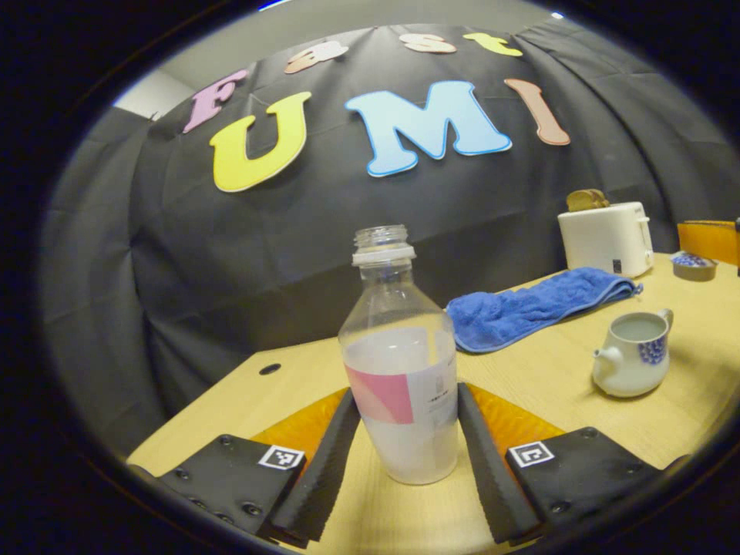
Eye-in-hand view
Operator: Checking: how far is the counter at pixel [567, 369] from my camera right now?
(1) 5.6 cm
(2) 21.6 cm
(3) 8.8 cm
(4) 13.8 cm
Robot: 2
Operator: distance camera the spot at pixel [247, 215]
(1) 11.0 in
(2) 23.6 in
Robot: 2
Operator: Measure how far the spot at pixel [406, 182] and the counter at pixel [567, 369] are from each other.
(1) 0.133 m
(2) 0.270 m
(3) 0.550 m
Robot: 3
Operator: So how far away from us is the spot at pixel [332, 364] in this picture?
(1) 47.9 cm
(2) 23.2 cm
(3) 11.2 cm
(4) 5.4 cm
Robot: 1
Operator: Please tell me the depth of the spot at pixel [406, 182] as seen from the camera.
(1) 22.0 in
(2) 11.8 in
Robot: 1
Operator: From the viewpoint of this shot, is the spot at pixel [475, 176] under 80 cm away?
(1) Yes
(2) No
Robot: 1
